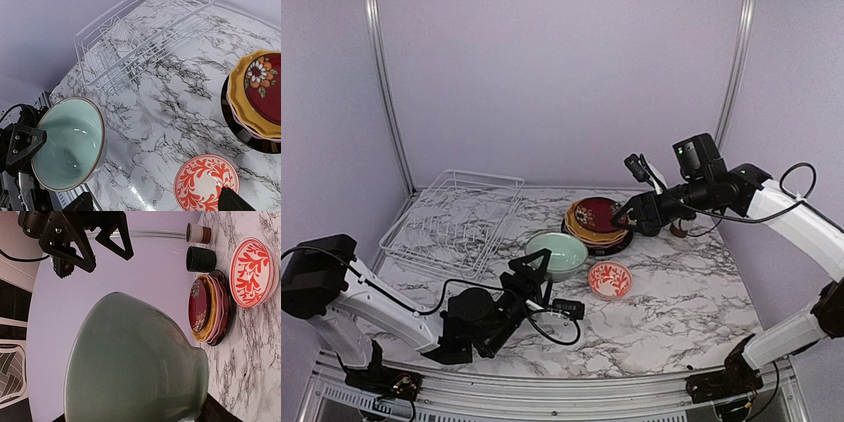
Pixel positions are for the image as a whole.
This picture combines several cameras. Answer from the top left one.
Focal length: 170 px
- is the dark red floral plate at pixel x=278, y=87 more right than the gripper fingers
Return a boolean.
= true
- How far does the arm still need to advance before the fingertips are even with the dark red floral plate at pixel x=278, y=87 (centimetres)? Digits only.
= 19.8
